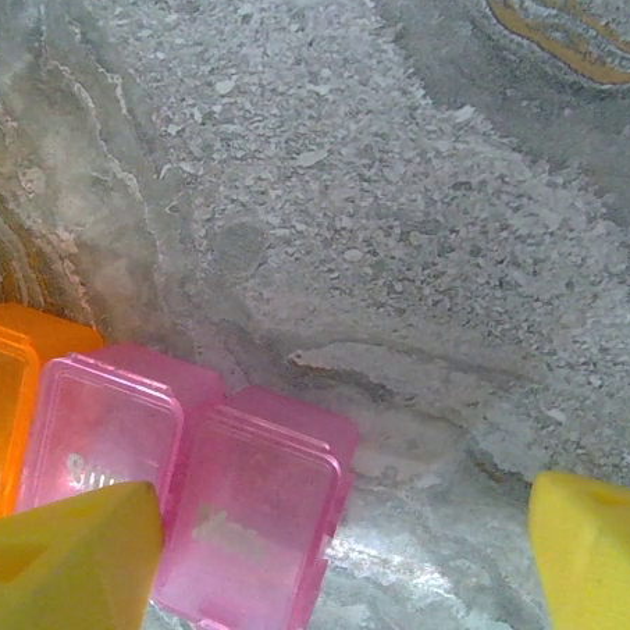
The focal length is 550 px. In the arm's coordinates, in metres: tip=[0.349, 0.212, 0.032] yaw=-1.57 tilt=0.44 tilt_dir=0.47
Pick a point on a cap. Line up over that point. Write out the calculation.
Cap: pixel (263, 497)
Going straight down, the gripper lands at: (344, 502)
Error right in the picture ~ -0.013 m
Error up in the picture ~ 0.003 m
Picture right, in the arm's axes = (cos(yaw), sin(yaw)) = (cos(-1.57), sin(-1.57)) = (0.001, -1.000)
Picture up, in the arm's axes = (-sin(yaw), cos(yaw)) = (1.000, 0.001)
Move = error right * picture right + error up * picture up = -0.013 * (0.001, -1.000) + 0.003 * (1.000, 0.001) = (0.003, 0.013) m
Target = tip + move = (0.349, 0.212) + (0.003, 0.013) = (0.352, 0.225) m
Length of the move = sqrt(0.003**2 + 0.013**2) = 0.013 m
Already lined up (within 0.02 m)? 0.013 < 0.02, so yes
